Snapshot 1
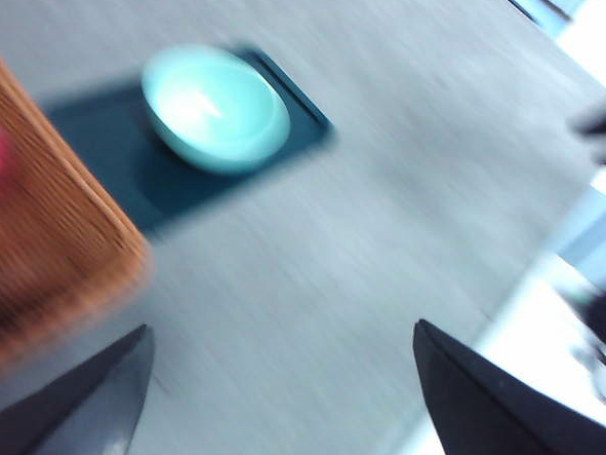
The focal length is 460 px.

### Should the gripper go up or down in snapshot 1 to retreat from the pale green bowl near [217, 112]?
down

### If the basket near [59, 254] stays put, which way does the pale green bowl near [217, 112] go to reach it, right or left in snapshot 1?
left

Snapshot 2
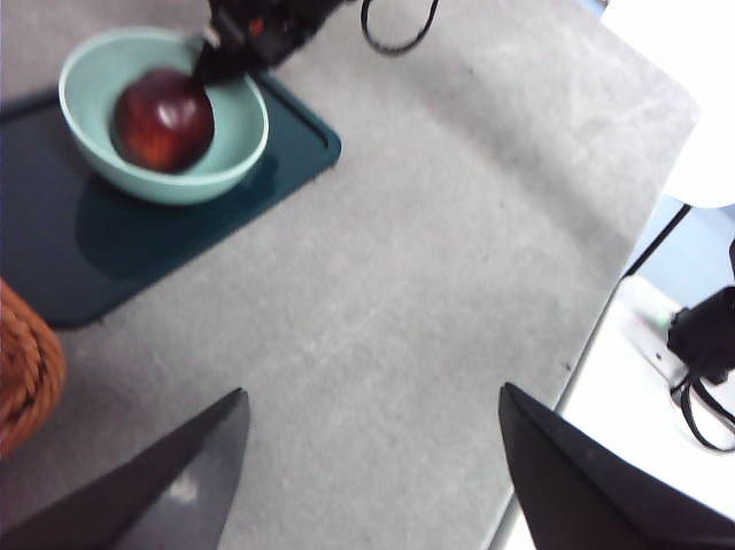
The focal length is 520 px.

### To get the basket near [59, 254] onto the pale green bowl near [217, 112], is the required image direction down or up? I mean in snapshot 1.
up

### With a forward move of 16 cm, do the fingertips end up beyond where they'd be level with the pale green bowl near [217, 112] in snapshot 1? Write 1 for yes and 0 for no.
0

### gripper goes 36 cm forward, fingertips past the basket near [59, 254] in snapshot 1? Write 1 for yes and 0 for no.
1

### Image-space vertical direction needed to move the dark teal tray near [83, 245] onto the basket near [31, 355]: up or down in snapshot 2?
down

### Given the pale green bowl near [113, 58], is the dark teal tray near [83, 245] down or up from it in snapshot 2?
down

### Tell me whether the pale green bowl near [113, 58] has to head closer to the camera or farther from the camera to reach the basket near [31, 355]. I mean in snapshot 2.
closer

